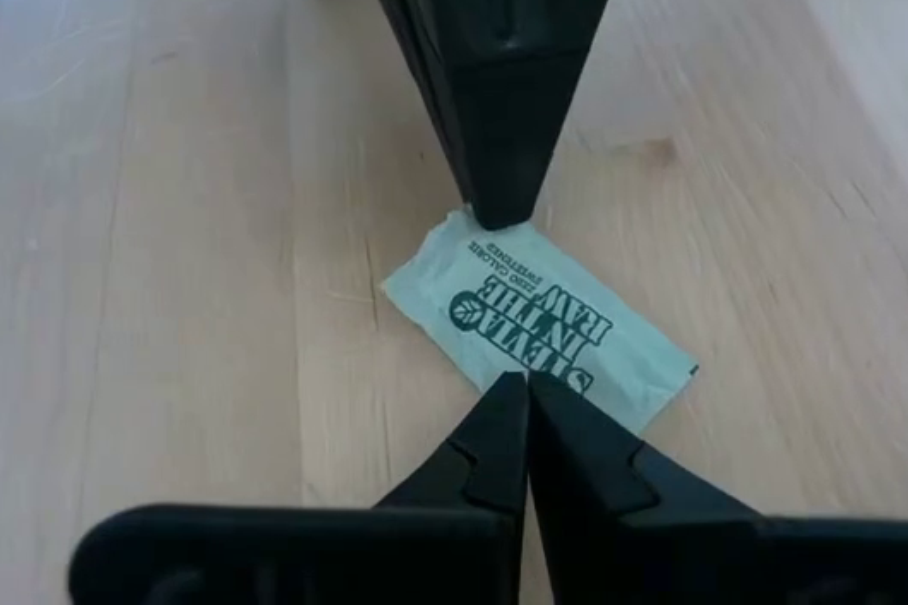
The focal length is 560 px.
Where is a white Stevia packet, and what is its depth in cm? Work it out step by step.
Location: (514, 311)
Opposite edges: (425, 239), (646, 424)
Apparent span = √((646 - 425)² + (424 - 239)²) = 288 px
Actual span ≈ 6.5 cm
Depth = focal length × actual span / apparent span = 560 × 6.5 / 288 = 12.6 cm
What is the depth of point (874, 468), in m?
0.108
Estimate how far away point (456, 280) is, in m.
0.130
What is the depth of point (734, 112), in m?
0.146
